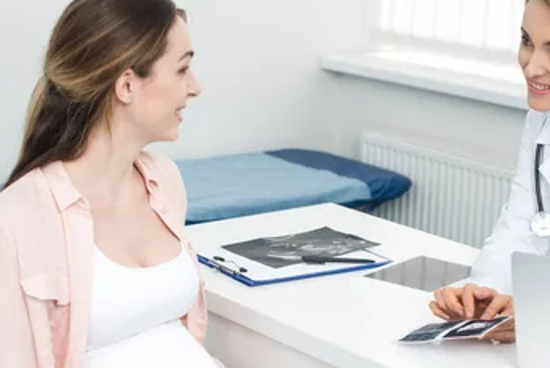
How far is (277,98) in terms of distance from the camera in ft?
13.2

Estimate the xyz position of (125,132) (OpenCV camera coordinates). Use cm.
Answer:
(-22, -8, 176)

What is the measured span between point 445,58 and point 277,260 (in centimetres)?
200

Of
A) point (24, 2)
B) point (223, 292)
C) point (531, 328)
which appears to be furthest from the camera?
point (24, 2)

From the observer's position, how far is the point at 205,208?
3.16 m

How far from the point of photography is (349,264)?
2047 millimetres

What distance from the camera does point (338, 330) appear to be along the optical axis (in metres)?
1.76

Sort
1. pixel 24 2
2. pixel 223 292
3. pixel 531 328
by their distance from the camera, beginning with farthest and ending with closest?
pixel 24 2 → pixel 223 292 → pixel 531 328

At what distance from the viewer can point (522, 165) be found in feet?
7.21

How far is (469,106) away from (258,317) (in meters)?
1.95

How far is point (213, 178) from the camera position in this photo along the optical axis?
11.6 feet

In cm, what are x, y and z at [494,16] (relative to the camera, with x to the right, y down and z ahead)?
(68, -52, 366)

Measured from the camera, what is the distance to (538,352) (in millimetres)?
1574

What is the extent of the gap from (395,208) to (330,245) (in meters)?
1.77

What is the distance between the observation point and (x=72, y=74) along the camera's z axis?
5.58 feet

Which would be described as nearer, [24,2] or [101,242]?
[101,242]

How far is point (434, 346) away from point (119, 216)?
50 centimetres

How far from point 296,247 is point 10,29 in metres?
1.57

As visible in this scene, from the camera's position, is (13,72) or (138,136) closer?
(138,136)

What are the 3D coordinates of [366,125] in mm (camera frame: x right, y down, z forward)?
(317, -201, 4058)

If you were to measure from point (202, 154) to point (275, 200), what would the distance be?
0.64 meters

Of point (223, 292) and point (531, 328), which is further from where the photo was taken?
point (223, 292)

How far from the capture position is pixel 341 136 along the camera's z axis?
163 inches
